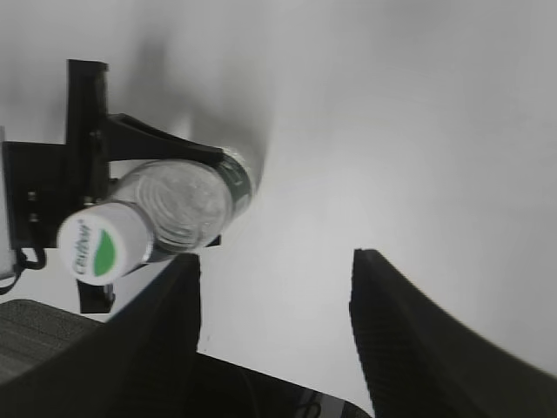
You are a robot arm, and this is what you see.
Operator: the cap near (100,245) further than 0.088 metres from cam
True or false?
Robot: True.
Operator: Estimate the distance between the camera and the surface at (204,19). In m, please.
Robot: It's roughly 0.317 metres from the lens.
Operator: Is the surface at (315,373) in excess of 0.78 metres from the lens? True or false?
Robot: False.
Operator: What depth does the camera see the surface at (465,133) at, in m?
Robot: I'd estimate 0.301 metres.
